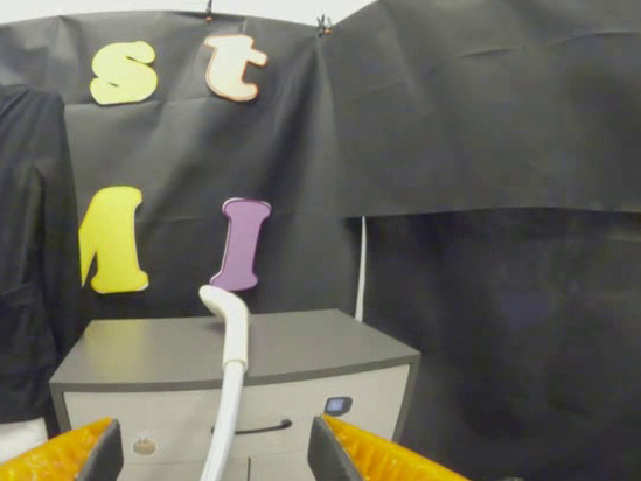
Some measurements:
Prompt: Identify whichever of point column 356, row 312 and the grey cabinet at column 305, row 343 lies farther from the camera.
Response: point column 356, row 312

Prompt: Identify whichever of point column 85, row 367 and point column 157, row 107 lies farther from the camera.
Response: point column 157, row 107

Prompt: Identify whichever of point column 95, row 360 and point column 267, row 32 lies farther from the camera.
Response: point column 267, row 32

Prompt: Identify whichever of point column 394, row 230 and point column 21, row 245 lies farther from the camera.
Response: point column 394, row 230

Prompt: So how far is point column 85, row 367 from the grey cabinet at column 305, row 343?
Response: 35.2 cm

Prompt: How far is point column 21, row 245 located from point column 267, row 32?
Response: 107.5 cm

Prompt: Length of the straight line joining point column 394, row 230 and point column 157, row 107?
Response: 76.0 cm

